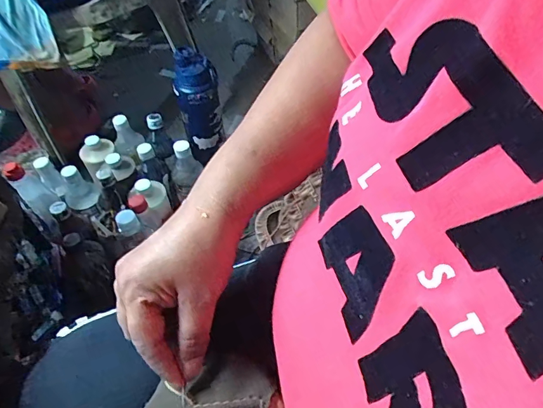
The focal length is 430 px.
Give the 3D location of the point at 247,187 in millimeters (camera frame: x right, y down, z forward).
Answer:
(-17, -11, 300)

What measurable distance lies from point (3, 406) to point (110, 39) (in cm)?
112.8

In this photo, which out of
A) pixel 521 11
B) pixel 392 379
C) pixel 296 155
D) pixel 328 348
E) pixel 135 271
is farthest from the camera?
pixel 296 155

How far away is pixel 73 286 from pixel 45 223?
143 millimetres

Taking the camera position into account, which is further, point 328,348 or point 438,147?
point 328,348

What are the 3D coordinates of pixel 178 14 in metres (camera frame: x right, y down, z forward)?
(-0.224, -0.455, 1.025)

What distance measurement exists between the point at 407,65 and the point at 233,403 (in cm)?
23.1

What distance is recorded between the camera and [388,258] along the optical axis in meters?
0.175

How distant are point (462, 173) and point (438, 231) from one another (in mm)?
23

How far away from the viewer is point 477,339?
0.137 m

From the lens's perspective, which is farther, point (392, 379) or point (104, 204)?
point (104, 204)

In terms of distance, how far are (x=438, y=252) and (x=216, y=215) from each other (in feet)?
0.531

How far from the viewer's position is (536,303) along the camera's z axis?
0.432 feet

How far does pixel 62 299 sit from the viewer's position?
30.31 inches

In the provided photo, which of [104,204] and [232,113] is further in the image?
[232,113]

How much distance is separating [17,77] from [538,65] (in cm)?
95.3

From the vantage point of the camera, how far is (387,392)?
173mm

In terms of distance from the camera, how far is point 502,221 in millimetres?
147

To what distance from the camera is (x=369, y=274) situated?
0.188 meters

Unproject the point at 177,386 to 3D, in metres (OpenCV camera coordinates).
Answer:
(-0.063, 0.123, 0.287)

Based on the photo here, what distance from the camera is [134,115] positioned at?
4.161 ft

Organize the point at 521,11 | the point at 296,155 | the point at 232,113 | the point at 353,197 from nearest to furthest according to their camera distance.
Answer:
the point at 521,11 < the point at 353,197 < the point at 296,155 < the point at 232,113

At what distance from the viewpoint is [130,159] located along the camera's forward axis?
0.894m
